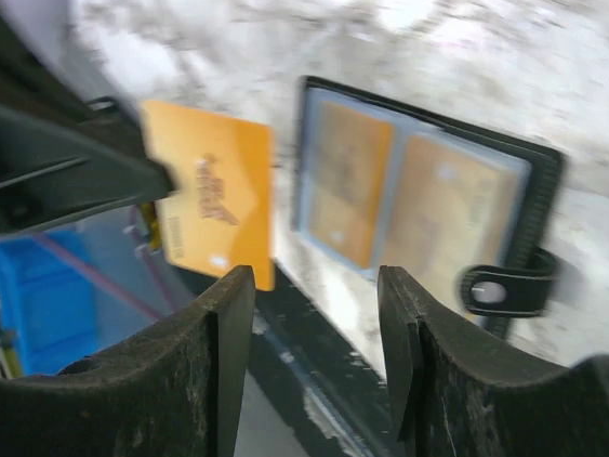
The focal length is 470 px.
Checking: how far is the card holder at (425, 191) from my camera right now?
22.5 cm
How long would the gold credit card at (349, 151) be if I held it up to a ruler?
8.3 cm
